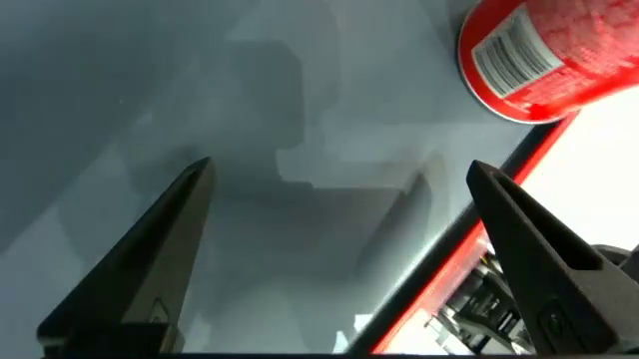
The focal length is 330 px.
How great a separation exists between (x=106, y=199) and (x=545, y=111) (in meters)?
0.195

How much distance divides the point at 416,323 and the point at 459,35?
5.30 inches

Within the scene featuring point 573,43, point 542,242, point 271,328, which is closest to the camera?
point 542,242

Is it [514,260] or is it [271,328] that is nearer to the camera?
[514,260]

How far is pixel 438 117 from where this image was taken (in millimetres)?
149

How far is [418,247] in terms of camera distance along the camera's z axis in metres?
0.144

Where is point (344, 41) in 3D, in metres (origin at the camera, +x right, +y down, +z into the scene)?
(0.013, -0.067, 0.152)

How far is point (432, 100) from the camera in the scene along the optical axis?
15.0cm

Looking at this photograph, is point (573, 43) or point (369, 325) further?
point (369, 325)

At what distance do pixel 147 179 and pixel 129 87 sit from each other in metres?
0.044

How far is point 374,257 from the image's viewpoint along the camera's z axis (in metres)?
0.142

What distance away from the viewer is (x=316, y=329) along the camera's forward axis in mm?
139

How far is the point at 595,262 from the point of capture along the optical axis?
0.080 m

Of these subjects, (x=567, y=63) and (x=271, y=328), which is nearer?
(x=567, y=63)

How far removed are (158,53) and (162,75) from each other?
1.1cm

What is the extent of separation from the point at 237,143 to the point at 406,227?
0.277 feet

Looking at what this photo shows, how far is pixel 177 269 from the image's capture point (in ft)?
0.301

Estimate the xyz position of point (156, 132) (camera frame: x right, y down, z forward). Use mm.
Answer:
(-72, -23, 146)

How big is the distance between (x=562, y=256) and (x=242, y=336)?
0.120 metres

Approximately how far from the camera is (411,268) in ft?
0.469

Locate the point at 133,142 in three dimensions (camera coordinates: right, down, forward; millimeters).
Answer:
(-82, -19, 146)

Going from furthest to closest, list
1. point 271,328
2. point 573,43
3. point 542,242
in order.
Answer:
point 271,328 → point 573,43 → point 542,242

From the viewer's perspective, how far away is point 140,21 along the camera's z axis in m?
0.151
